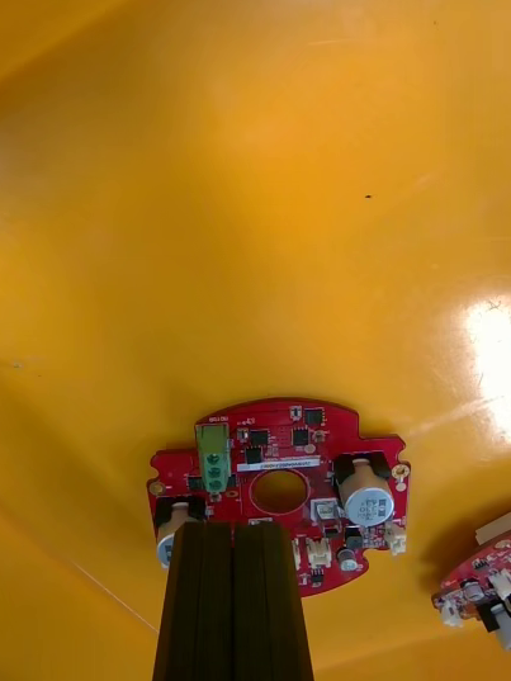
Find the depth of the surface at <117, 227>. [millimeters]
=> 127 mm
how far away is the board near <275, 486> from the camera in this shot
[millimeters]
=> 179 mm
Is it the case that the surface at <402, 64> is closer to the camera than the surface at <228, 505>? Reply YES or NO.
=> YES
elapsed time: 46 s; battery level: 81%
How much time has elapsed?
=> 46 seconds have elapsed.
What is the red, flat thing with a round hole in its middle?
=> It is a printed circuit board with electronic components on it.
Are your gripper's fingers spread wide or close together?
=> My gripper's fingers are close together.
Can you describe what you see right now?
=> A red circuit board lies on a shiny orange-yellow surface near my dark gripper fingers, with part of another red board at the right edge.
